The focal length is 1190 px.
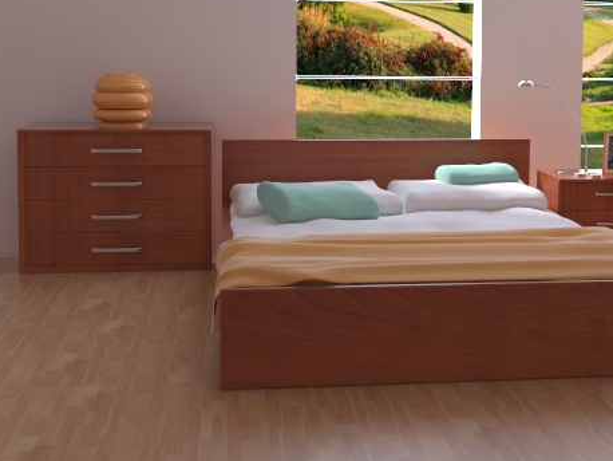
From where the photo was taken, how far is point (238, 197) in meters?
4.97

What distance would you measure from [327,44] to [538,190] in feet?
9.82

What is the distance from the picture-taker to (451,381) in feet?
11.7

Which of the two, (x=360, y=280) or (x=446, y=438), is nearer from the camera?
(x=446, y=438)

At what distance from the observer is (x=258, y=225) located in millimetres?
4524

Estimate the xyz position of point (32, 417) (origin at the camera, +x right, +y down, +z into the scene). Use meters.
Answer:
(-0.73, 0.49, 3.32)

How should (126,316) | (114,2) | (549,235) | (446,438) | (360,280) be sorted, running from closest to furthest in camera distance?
(446,438) < (360,280) < (549,235) < (126,316) < (114,2)

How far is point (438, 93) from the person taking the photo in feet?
25.4

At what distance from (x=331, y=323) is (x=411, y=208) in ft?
4.76

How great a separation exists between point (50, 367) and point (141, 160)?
1.60 meters

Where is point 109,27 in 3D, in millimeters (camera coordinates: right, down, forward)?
(-906, -935, 5516)

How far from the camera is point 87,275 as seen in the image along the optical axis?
17.1 ft

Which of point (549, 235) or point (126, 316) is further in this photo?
point (126, 316)

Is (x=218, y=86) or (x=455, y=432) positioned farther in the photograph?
(x=218, y=86)

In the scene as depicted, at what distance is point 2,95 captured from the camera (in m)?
5.53

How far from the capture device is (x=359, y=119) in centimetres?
776

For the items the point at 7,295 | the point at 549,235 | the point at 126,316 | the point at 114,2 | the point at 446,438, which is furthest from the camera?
the point at 114,2

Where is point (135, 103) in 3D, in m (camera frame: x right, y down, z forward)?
(-0.74, -0.56, 5.25)

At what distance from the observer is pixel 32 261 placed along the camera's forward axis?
526 centimetres

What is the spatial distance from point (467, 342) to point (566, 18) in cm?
262

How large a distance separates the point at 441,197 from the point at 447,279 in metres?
1.38

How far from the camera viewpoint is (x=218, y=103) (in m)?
5.61

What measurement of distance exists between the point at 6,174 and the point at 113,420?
258 centimetres
